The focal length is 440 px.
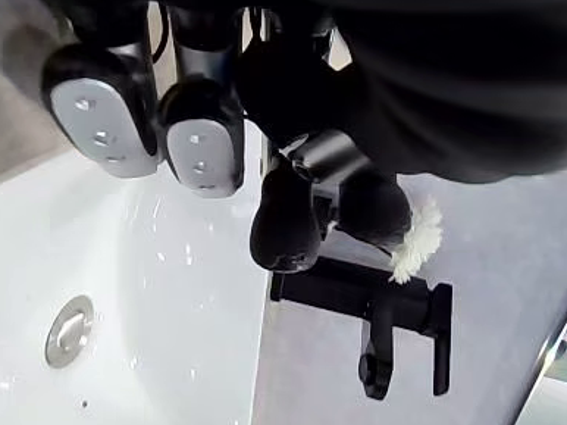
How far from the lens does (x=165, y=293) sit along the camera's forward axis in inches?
14.07

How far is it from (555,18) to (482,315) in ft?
1.600

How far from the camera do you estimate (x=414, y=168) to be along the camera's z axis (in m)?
0.077

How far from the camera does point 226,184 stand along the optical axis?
0.106 meters

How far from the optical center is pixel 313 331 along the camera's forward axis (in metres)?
0.531

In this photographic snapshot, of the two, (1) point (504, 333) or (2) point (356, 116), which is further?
(1) point (504, 333)

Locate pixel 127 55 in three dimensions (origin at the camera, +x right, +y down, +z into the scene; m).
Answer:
(-0.031, -0.031, 0.086)

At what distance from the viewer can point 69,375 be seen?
1.094 ft

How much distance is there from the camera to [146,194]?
1.038 feet

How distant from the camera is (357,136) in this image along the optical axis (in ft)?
0.267

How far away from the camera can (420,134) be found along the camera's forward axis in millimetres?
68

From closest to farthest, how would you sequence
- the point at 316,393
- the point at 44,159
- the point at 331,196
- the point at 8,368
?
1. the point at 331,196
2. the point at 44,159
3. the point at 8,368
4. the point at 316,393

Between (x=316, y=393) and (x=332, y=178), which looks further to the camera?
(x=316, y=393)

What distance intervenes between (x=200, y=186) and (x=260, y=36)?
3.7 cm

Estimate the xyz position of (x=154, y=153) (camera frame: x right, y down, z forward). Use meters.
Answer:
(-0.031, -0.014, 0.106)

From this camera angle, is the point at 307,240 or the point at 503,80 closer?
the point at 503,80

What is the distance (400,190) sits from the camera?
0.095 metres

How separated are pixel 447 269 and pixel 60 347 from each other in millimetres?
365

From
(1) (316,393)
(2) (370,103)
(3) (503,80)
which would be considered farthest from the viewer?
(1) (316,393)

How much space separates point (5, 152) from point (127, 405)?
325mm

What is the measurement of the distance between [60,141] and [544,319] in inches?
19.00

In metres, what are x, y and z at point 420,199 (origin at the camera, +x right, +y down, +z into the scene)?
(0.129, -0.013, 0.415)

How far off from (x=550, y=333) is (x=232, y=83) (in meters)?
0.501
